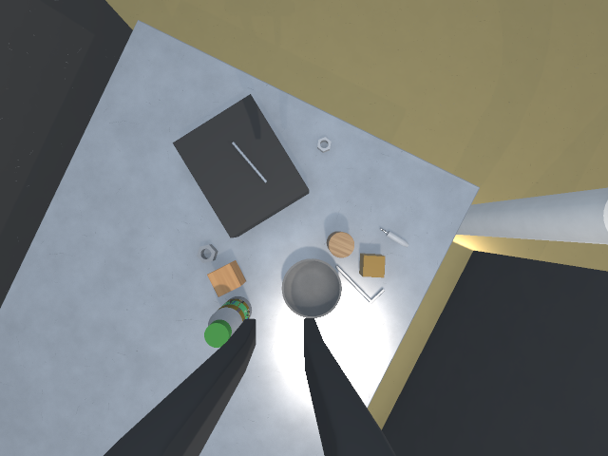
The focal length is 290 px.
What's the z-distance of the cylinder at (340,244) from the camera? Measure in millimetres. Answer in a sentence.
The cylinder at (340,244) is at a depth of 401 mm.
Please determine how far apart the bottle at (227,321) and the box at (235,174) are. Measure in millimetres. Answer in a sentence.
In the real scene, the bottle at (227,321) and the box at (235,174) are separated by 198 mm, point to point.
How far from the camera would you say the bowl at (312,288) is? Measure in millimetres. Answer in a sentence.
The bowl at (312,288) appears at a camera distance of 450 mm.
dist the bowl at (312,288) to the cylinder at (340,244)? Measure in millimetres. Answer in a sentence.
The distance of the bowl at (312,288) from the cylinder at (340,244) is about 94 mm.
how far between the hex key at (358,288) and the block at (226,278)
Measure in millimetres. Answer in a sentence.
The vector from the hex key at (358,288) to the block at (226,278) has a length of 198 mm.
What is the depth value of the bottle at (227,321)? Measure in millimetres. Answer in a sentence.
The distance from the camera to the bottle at (227,321) is 368 mm.
